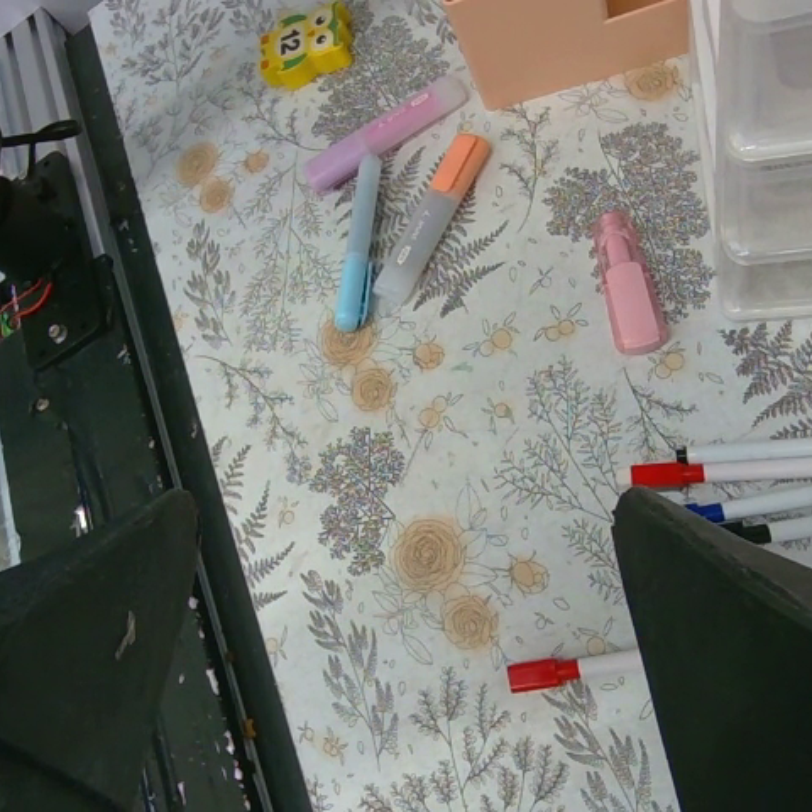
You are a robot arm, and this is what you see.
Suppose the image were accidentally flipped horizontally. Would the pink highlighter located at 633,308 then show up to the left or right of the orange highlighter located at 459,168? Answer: left
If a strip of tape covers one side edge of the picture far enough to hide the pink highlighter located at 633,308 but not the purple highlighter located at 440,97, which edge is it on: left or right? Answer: right
